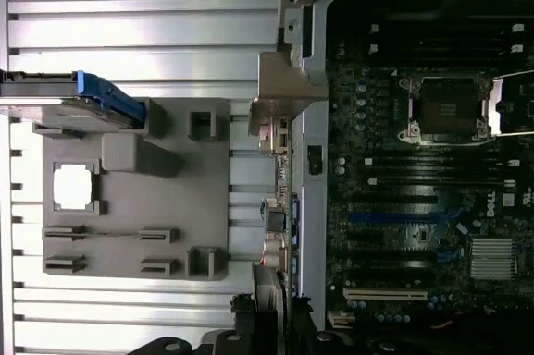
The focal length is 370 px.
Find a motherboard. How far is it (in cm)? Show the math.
Position in the image: (438, 144)
Edges: (437, 38), (437, 326)
Apparent size = 326 - 38 = 288 px
Actual size ~ 30.1 cm
Depth = focal length * actual size / apparent size = 370 * 30.1 / 288 = 38.7 cm
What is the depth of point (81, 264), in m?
0.425
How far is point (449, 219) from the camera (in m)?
0.387
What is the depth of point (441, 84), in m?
0.380
